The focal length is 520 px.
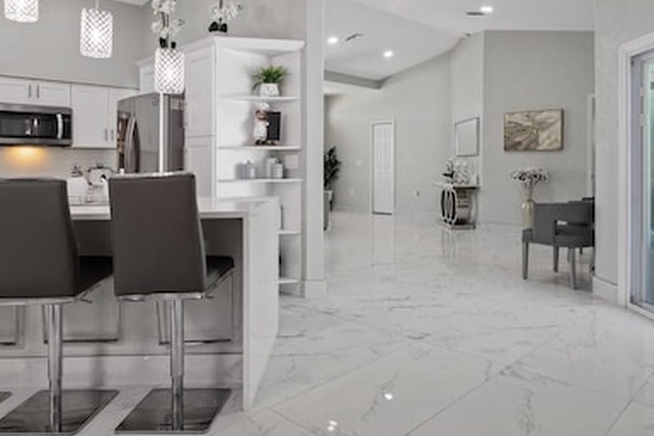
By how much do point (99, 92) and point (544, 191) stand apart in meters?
6.47

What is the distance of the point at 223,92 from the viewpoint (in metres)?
4.30

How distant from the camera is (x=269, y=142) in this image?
14.6ft

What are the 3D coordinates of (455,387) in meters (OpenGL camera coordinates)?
(0.65, -0.84, -2.68)

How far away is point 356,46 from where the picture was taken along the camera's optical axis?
905 centimetres

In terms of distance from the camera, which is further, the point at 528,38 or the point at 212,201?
the point at 528,38

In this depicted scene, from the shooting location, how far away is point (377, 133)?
1206 centimetres

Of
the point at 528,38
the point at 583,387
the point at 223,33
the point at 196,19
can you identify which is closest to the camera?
the point at 583,387

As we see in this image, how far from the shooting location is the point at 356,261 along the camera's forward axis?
6.17m

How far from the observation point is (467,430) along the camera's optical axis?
226cm

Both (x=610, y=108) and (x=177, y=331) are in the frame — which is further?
(x=610, y=108)

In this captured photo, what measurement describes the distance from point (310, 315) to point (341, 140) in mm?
9527

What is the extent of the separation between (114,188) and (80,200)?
1.05m

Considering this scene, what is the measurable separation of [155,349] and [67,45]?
4342 mm

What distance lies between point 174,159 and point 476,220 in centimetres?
585

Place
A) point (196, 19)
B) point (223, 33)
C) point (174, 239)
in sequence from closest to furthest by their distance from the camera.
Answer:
point (174, 239) → point (223, 33) → point (196, 19)

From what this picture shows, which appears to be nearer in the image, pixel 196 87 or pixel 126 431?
pixel 126 431

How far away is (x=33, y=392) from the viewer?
2.72m

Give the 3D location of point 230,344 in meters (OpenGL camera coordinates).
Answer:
(-0.49, -0.65, -2.80)

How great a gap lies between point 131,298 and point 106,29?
164 cm

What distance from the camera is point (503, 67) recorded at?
8334mm

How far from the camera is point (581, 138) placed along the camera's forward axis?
7.87m

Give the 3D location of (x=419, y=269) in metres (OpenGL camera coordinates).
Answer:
(1.00, -0.54, -5.62)
